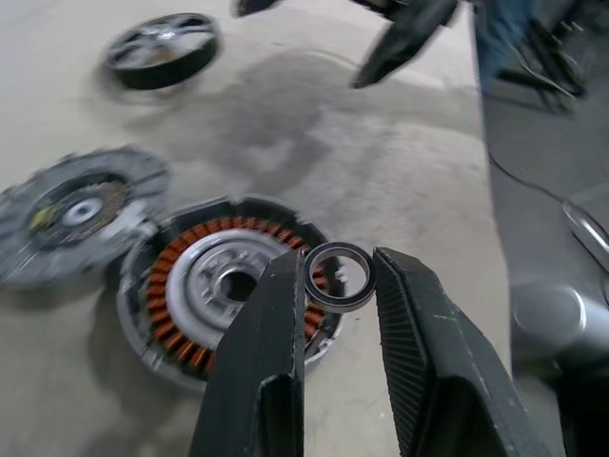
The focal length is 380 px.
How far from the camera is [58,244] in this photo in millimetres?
163

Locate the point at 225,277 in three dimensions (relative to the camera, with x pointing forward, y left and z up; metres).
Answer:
(0.161, 0.034, -0.020)

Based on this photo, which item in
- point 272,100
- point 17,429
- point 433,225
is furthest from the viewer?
point 272,100

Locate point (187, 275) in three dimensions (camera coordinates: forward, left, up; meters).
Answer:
(0.156, 0.049, -0.019)

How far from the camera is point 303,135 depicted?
261 mm

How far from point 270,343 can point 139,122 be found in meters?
0.229

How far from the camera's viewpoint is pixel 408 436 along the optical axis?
0.068 meters

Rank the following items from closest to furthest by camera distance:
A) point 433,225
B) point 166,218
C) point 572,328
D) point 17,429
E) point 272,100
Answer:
point 17,429 < point 166,218 < point 433,225 < point 272,100 < point 572,328

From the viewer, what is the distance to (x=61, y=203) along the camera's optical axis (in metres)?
0.182

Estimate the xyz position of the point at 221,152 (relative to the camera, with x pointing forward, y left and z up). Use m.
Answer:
(0.239, 0.053, 0.050)

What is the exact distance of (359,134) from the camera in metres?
0.270

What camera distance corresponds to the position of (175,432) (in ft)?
0.454

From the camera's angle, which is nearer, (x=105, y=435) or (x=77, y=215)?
(x=105, y=435)

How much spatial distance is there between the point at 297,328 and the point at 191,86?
10.22 inches

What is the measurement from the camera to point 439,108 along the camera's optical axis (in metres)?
0.308

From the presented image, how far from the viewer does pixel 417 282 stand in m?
0.077

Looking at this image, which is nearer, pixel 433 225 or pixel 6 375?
pixel 6 375

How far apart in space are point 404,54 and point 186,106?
15.8 centimetres

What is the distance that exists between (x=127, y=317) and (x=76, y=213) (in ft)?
0.224

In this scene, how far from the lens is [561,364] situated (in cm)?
32.9

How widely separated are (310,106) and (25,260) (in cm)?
20.6

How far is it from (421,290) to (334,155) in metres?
0.188
